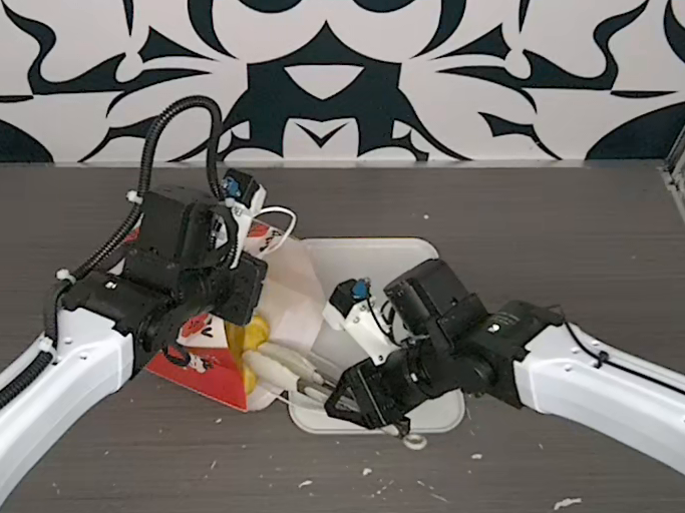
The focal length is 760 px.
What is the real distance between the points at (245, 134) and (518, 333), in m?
0.711
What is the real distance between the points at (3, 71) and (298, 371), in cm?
64.9
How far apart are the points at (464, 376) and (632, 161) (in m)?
0.791
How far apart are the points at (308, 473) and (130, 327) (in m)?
0.418
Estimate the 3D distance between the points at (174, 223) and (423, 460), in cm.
47.2
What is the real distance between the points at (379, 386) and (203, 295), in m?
0.201
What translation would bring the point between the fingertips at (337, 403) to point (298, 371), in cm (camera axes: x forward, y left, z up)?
3.4, 4.3, 3.0
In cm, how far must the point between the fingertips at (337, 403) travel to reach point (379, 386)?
10.3
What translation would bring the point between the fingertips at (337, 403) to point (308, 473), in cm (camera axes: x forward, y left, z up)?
6.2, 3.1, -9.7
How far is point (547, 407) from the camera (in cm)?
60.4
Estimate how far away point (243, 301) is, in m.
0.755
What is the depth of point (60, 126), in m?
1.210
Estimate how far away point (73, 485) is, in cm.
89.9
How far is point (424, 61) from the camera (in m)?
1.125
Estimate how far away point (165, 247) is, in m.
0.642
